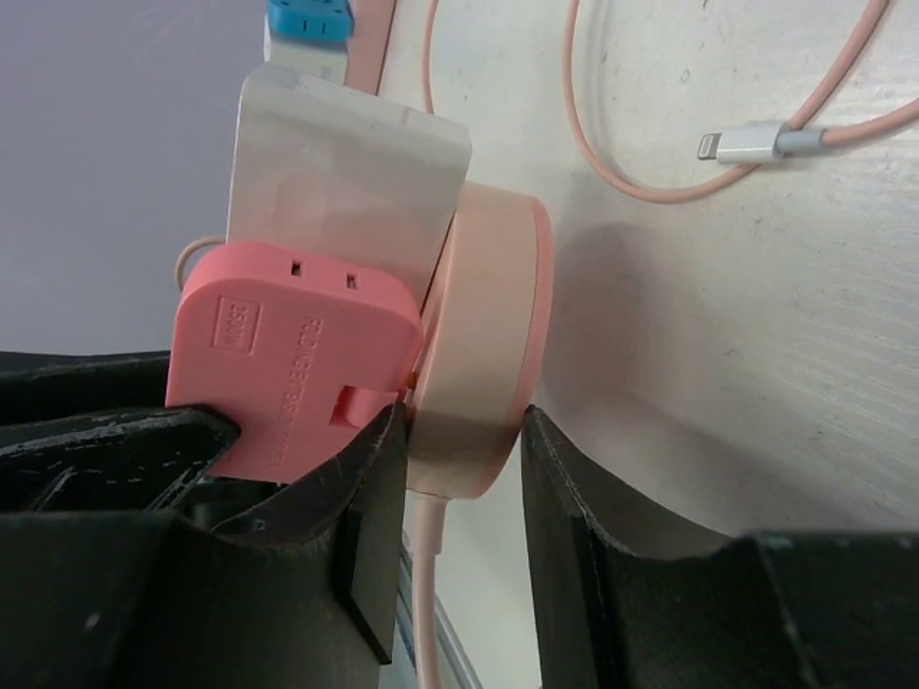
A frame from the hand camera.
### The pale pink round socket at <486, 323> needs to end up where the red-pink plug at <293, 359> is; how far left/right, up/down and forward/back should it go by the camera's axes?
left by 4.5 centimeters / down by 0.9 centimeters / back by 0.4 centimeters

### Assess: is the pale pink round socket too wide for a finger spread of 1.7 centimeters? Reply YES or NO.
YES

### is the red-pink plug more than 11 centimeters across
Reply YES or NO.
NO

